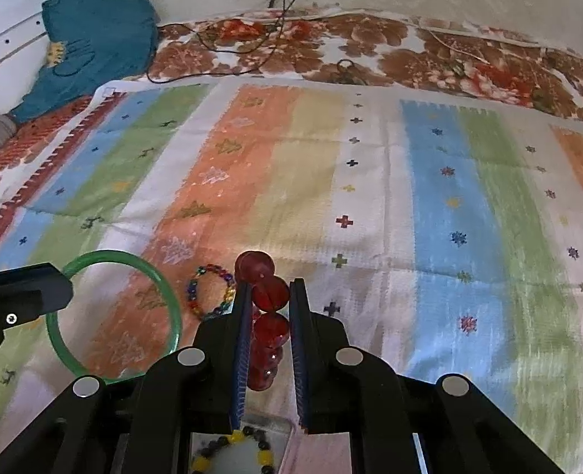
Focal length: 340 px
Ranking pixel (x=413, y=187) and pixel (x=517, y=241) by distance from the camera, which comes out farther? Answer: Pixel (x=413, y=187).
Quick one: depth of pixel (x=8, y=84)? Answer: About 711 mm.
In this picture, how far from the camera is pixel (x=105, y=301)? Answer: About 344 mm.
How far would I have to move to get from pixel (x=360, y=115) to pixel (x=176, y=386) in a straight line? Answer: About 567 mm.
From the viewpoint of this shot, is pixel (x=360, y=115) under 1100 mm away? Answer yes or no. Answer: Yes.
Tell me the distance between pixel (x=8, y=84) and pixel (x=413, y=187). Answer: About 1153 mm.
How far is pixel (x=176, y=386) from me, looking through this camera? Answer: About 66 mm.
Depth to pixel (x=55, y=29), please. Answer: About 773 mm.
